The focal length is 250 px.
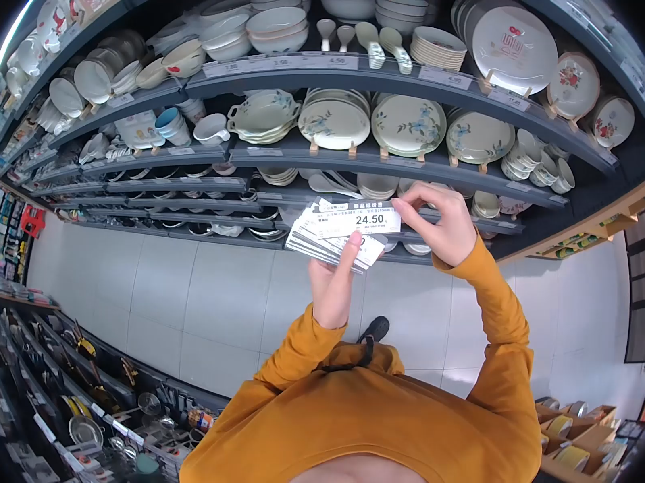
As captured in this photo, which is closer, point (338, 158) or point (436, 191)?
point (436, 191)

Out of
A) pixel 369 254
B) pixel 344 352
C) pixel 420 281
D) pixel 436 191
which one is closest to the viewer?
pixel 436 191

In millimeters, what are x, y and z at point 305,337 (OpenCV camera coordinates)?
(-21, 124, 304)

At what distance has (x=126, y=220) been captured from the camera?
1.504 meters

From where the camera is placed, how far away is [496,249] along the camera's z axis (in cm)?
122.4

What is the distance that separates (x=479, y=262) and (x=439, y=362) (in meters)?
1.471

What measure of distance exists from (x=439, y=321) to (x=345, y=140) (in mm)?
1340

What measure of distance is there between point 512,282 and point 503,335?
171.8cm

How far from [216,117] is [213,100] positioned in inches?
7.75

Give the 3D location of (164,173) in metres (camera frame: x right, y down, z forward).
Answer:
(-0.697, -0.308, 0.901)

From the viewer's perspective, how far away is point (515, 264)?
148.7cm

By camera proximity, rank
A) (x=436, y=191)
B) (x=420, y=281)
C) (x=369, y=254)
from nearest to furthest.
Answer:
(x=436, y=191) → (x=369, y=254) → (x=420, y=281)

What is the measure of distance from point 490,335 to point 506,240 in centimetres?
118.9

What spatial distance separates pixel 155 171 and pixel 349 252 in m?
1.043

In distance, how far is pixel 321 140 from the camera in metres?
0.623

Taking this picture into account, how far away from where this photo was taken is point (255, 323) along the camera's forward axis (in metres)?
1.542

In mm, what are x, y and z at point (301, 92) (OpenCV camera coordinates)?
(-63, -465, 664)

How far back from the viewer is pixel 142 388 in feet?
3.906

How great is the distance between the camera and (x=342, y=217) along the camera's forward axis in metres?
0.280

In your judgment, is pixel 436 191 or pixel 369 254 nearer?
pixel 436 191

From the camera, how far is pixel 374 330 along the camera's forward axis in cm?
140.8

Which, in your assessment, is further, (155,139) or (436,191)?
(155,139)

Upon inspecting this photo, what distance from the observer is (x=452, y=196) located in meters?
0.244
